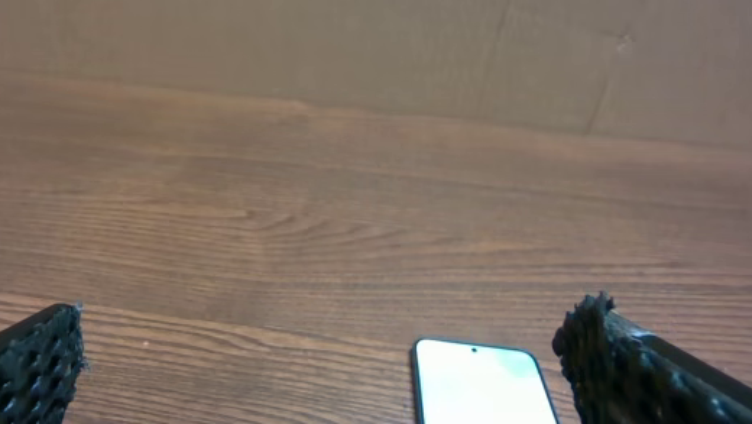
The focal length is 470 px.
- vertical TCP jog to the phone located at x=479, y=385 in wrist frame: 159 mm down
- lateral correction for the phone located at x=479, y=385: Right
- depth reading for the phone located at x=479, y=385: 267 mm
